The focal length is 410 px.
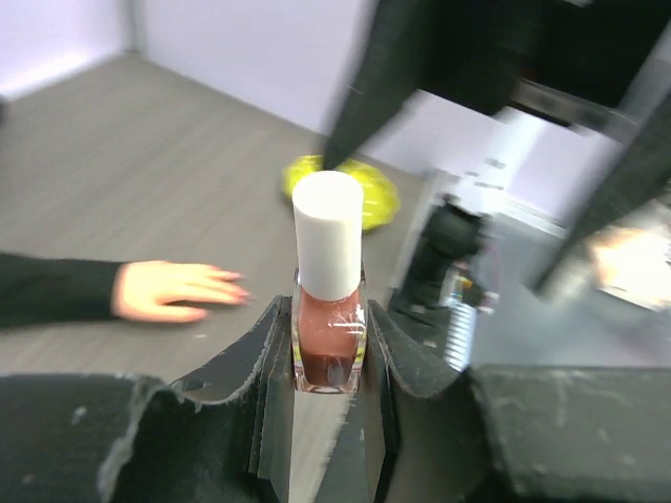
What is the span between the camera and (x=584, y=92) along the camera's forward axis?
0.510ft

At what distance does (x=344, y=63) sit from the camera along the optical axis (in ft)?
2.511

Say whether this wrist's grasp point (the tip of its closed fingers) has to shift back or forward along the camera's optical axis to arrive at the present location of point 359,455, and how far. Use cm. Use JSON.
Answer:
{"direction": "forward", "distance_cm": 28.6}

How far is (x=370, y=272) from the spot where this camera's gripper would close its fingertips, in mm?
473

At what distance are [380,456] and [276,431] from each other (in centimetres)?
2.3

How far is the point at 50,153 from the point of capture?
2.015 feet

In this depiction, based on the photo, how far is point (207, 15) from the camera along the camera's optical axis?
801 mm

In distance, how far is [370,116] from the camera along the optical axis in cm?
15.1

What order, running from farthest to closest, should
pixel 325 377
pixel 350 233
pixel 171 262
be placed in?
pixel 171 262
pixel 325 377
pixel 350 233

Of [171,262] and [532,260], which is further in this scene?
[532,260]

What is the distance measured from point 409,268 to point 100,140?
53.6cm

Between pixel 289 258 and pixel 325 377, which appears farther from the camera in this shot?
pixel 289 258

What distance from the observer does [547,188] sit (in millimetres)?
803

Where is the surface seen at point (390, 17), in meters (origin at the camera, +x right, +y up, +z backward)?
(0.018, 0.077, -0.133)

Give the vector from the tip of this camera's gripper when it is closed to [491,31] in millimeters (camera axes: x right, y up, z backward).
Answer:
(61, 101, -3)

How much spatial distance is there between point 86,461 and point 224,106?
878 millimetres

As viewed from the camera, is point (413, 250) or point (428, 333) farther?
point (413, 250)

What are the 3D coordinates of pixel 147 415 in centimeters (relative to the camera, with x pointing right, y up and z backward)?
(-1.7, -1.4, -3.6)

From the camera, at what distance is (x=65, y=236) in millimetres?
524

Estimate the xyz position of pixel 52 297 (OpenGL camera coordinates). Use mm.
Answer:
(-295, -45, -424)

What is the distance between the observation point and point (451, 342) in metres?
0.567

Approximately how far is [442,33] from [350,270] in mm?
120

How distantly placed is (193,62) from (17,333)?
2.187ft

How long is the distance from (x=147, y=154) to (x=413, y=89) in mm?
610

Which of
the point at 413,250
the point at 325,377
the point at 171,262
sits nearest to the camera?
the point at 325,377

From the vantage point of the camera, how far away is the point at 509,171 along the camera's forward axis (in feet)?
1.620

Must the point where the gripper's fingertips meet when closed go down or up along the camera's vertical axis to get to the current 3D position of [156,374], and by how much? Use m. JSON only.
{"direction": "down", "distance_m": 0.111}
